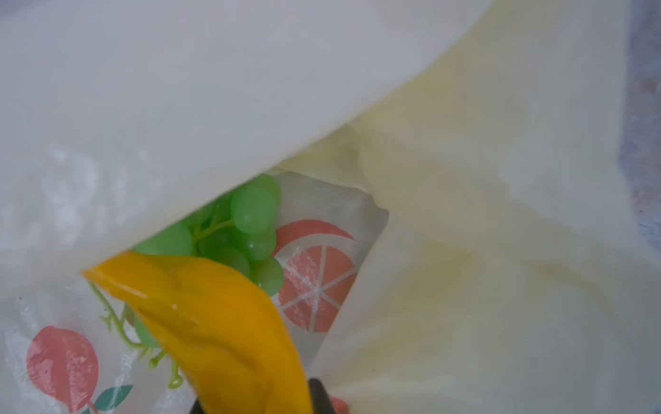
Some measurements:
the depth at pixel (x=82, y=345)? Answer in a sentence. The estimated depth of pixel (x=82, y=345) from the camera is 141 millimetres.
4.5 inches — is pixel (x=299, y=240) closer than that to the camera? No
